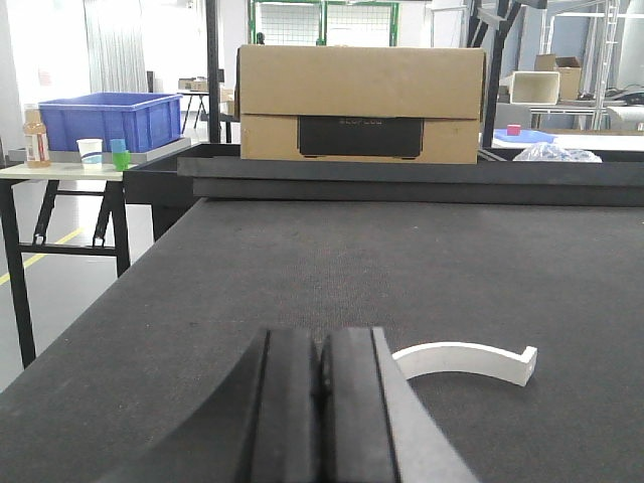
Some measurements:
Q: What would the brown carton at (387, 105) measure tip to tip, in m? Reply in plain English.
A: 0.464 meters end to end.
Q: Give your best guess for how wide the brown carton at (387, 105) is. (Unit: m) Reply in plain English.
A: 0.211 meters, roughly.
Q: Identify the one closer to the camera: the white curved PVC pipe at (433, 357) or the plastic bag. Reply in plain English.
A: The nearer one is the white curved PVC pipe.
